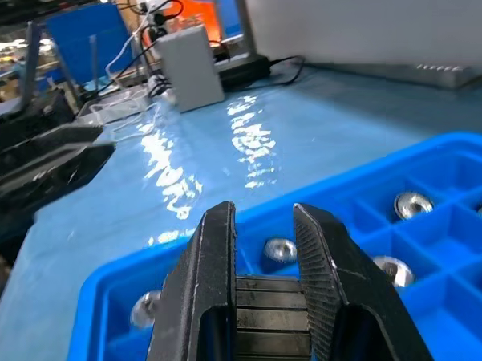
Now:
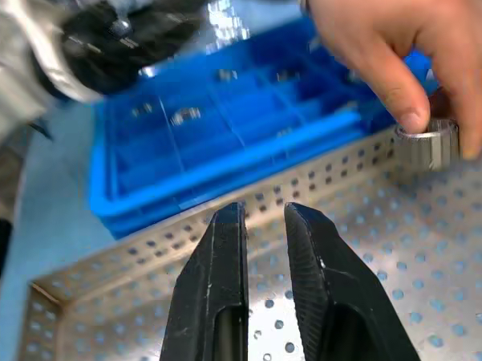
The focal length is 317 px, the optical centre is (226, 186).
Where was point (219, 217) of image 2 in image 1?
on the gripper
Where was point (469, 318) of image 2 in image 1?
out of view
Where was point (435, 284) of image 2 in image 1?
out of view
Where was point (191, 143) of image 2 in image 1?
out of view
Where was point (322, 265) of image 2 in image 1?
on the gripper
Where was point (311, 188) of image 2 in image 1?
out of view
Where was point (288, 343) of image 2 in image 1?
out of view
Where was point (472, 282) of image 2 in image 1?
out of view
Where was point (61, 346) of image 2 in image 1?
out of view
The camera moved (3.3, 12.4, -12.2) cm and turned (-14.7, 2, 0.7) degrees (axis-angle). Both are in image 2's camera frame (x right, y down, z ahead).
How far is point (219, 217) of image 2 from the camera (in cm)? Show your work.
In image 1: it moves with the camera, so can't triangulate
Depth by eye ~ 8.5 cm
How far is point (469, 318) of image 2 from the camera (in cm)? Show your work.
In image 1: out of view, so can't triangulate
Depth by eye ~ 17.7 cm
